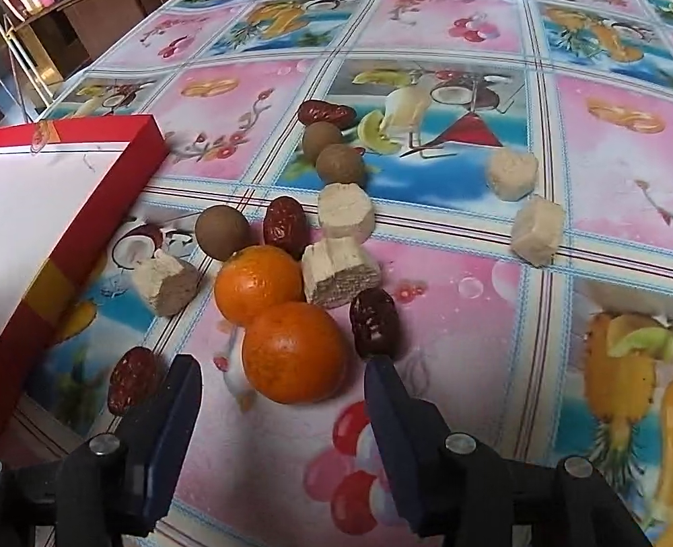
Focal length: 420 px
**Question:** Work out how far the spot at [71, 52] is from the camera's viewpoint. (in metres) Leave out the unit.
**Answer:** 1.590

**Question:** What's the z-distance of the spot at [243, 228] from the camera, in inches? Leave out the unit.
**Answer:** 6.7

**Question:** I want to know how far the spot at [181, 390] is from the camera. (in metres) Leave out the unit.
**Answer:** 0.092

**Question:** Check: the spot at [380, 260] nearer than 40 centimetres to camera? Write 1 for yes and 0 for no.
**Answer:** 1

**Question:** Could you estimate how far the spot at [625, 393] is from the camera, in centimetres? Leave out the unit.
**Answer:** 11.8

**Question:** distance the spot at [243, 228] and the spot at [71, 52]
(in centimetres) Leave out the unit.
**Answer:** 222.8

